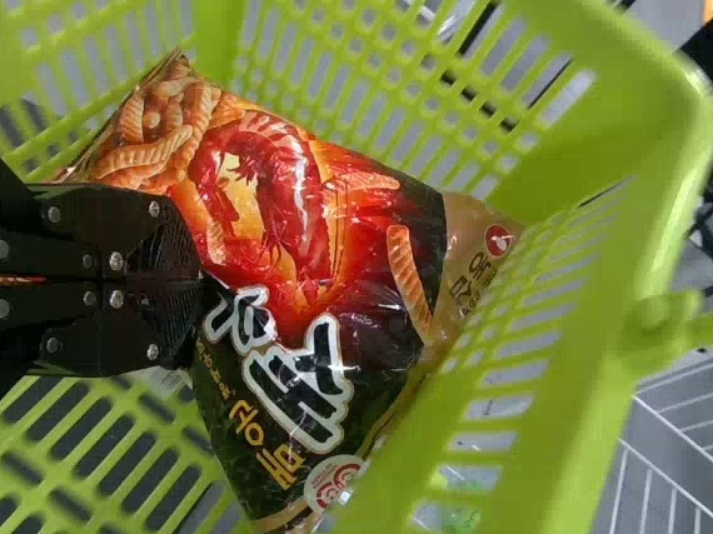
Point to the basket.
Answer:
(551,393)

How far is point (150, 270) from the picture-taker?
142mm

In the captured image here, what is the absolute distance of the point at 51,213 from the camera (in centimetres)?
11.0

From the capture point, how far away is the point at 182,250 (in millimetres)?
156

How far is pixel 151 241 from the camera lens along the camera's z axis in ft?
0.466

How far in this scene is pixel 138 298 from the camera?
0.449 feet

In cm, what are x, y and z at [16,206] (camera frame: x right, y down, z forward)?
(-7.0, -1.2, 10.2)

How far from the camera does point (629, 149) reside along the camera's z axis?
0.216 meters

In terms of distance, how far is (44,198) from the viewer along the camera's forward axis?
0.108 meters

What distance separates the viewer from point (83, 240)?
0.118 m

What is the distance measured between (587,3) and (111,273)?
201mm

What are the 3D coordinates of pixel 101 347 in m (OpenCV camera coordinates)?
(-0.063, 0.020, 0.123)
